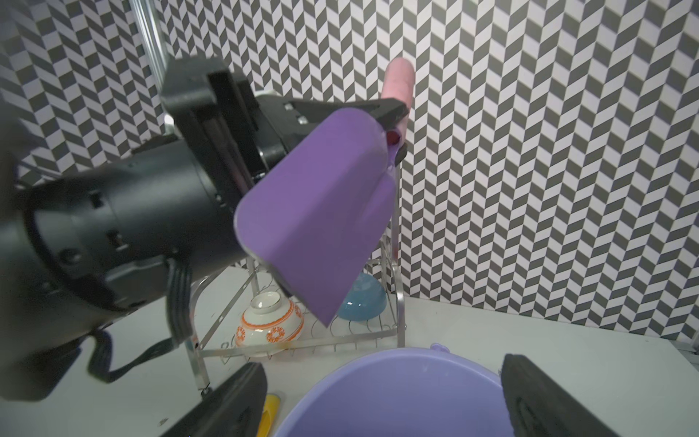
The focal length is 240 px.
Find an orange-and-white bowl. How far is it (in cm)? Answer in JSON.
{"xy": [270, 325], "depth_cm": 38.7}
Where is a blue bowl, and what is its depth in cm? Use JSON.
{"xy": [363, 299], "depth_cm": 45.7}
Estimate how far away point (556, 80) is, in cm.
39.3
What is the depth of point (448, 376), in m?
0.22
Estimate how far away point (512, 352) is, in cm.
44.3
